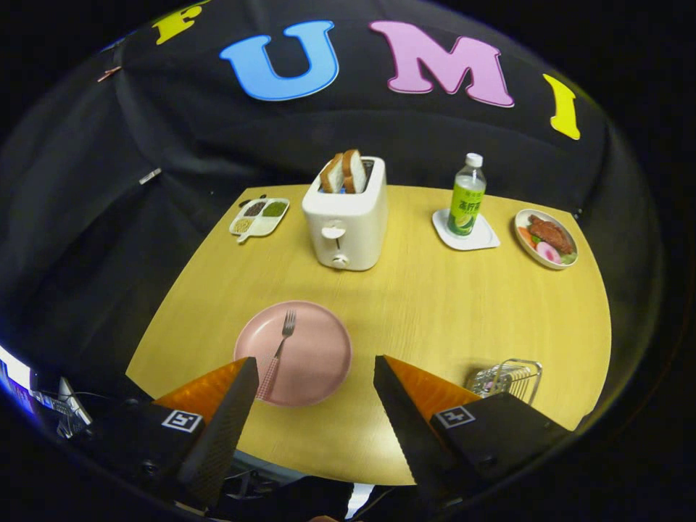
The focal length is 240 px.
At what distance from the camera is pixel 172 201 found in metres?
0.80

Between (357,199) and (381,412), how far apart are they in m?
0.38

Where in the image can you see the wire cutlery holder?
(510, 378)

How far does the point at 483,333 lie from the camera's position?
1.122 ft

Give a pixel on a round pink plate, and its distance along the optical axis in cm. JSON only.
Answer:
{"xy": [312, 362], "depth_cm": 33.7}

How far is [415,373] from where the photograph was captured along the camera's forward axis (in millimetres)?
116

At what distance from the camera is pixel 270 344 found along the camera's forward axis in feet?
1.19

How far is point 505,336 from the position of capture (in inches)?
12.90

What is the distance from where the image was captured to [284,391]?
303 millimetres

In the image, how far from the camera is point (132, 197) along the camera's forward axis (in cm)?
60.8

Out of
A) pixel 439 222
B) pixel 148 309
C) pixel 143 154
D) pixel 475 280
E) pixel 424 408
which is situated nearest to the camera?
pixel 424 408

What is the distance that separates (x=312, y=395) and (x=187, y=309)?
36.0 cm

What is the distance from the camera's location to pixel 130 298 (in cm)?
64.8

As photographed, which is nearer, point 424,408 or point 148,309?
point 424,408

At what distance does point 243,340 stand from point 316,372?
0.14m

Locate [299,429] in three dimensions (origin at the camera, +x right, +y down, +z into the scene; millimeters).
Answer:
(-62, 289, 264)

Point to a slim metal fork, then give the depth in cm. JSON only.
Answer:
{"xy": [279, 347], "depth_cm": 35.3}

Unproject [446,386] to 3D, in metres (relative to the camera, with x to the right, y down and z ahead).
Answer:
(0.053, 0.072, 0.098)

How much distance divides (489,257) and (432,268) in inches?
5.58

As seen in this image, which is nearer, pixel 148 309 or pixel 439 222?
pixel 439 222
